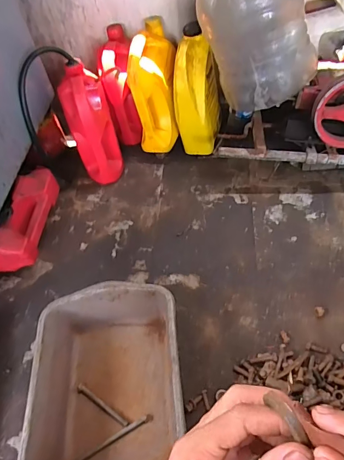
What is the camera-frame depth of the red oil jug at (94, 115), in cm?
105.8
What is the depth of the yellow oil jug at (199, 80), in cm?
111.4
